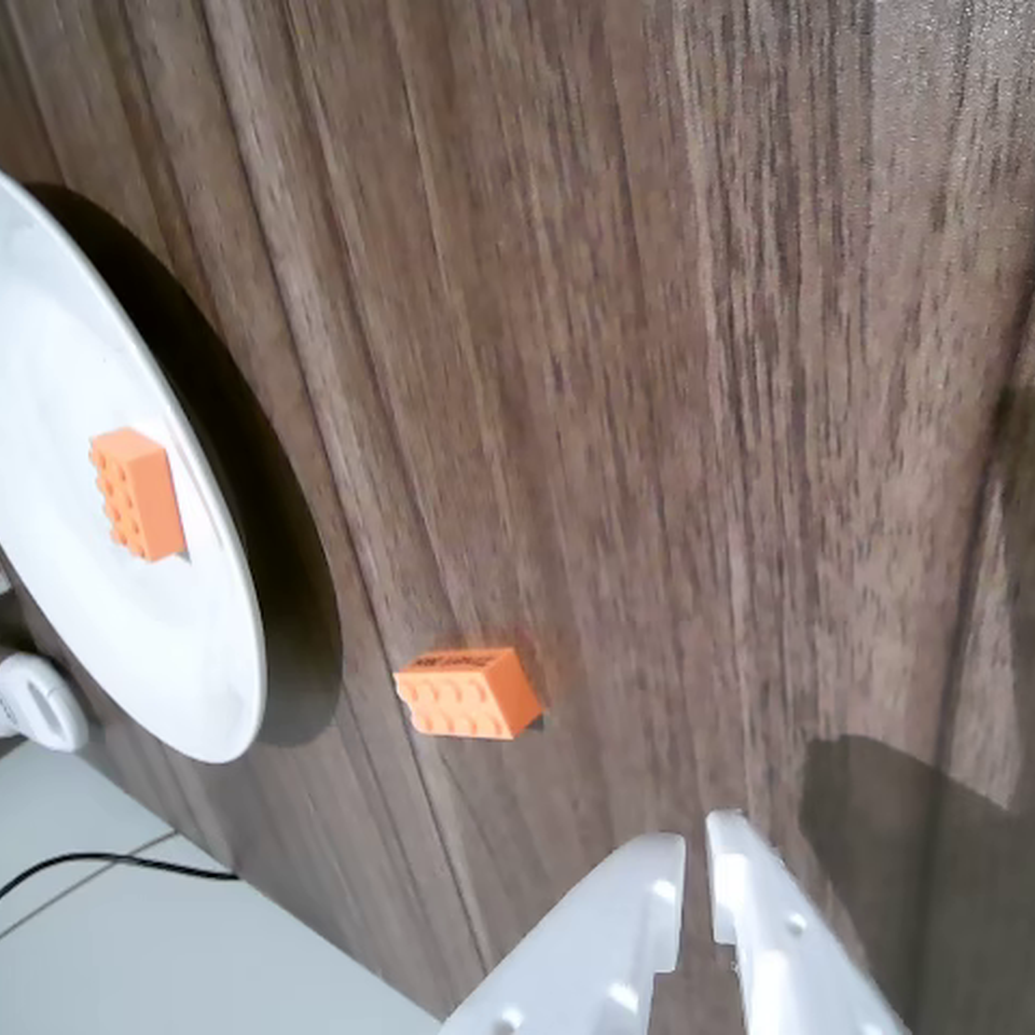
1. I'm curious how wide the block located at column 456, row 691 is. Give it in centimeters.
1.9
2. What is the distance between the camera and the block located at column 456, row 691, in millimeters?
167
